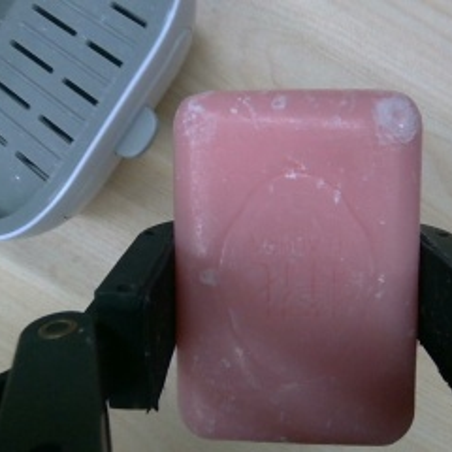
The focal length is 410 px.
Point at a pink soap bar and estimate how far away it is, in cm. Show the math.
Position in the image: (298, 161)
Edge pixels: (177, 267), (417, 267)
Apparent size = 417 - 177 = 240 px
Real size ~ 4.9 cm
Depth = focal length * real size / apparent size = 410 * 4.9 / 240 = 8.4 cm
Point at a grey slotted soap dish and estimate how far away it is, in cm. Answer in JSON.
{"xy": [46, 74], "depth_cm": 15.6}
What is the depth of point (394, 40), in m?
0.182
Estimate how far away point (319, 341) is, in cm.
8.2
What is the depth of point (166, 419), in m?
0.200
